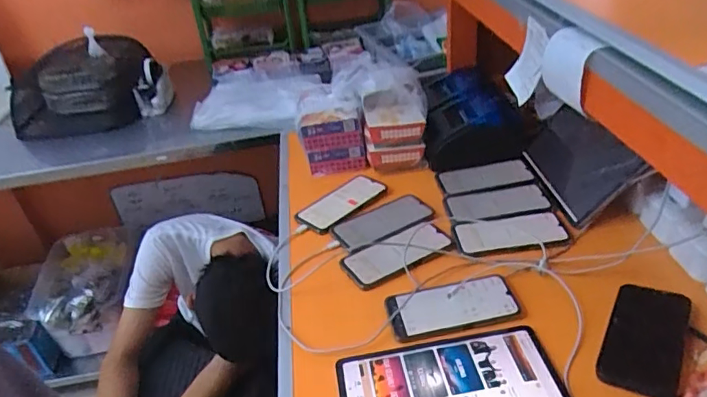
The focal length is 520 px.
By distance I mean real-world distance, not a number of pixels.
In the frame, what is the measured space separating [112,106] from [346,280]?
2.881 ft

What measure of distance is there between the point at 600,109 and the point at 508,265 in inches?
10.54

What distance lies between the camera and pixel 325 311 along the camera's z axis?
73.7 cm

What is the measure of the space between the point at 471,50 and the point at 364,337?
2.419ft

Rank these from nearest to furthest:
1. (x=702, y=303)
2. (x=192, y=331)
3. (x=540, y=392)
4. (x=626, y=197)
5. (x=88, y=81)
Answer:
(x=540, y=392) < (x=702, y=303) < (x=626, y=197) < (x=88, y=81) < (x=192, y=331)

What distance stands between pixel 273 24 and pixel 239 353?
1.01m

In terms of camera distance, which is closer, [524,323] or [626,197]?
[524,323]

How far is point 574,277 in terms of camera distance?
2.308ft

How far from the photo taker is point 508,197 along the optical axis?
0.89m

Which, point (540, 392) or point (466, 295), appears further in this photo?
point (466, 295)

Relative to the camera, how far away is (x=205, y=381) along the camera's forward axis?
1019 mm

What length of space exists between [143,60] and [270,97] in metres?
0.33

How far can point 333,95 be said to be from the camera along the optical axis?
3.475 feet

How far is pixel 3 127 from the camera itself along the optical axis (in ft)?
4.33

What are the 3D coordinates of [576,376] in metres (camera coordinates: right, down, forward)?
(0.259, 0.207, 0.586)

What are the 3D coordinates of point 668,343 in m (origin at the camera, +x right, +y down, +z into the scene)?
(0.369, 0.171, 0.597)

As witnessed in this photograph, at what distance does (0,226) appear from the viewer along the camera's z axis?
6.670ft

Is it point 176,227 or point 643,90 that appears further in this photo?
point 176,227

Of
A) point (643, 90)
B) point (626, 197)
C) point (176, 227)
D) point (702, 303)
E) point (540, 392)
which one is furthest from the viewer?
point (176, 227)

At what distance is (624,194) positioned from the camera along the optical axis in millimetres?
770

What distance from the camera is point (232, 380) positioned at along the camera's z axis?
3.307 ft

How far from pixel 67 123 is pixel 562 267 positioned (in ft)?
3.97

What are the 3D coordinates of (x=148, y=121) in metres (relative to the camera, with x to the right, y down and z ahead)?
(-0.526, -0.197, 1.346)
